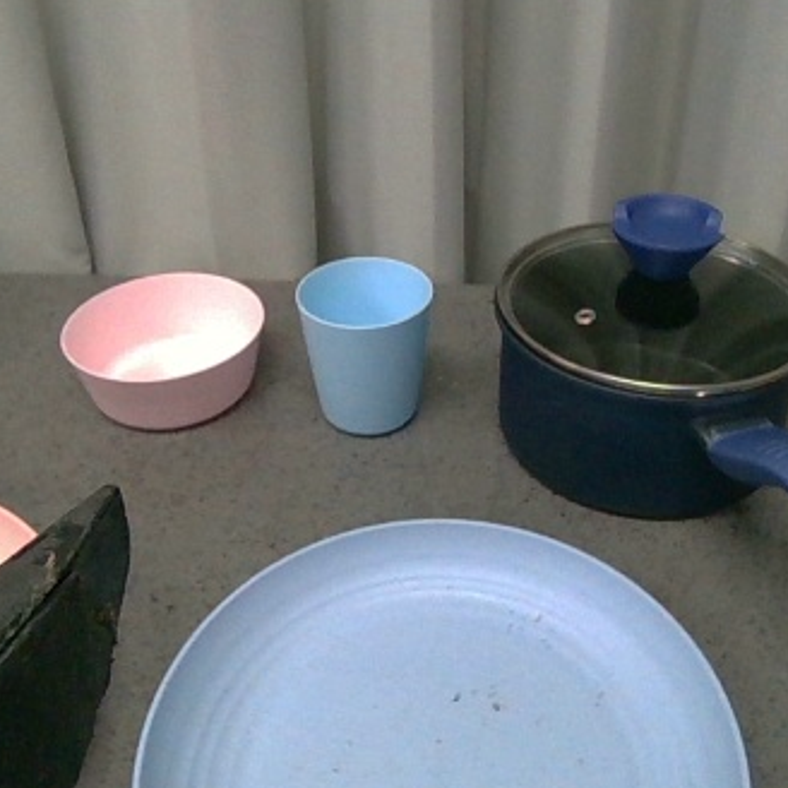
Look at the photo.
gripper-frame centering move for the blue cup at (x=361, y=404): 45 mm left, 257 mm down
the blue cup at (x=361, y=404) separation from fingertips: 450 mm
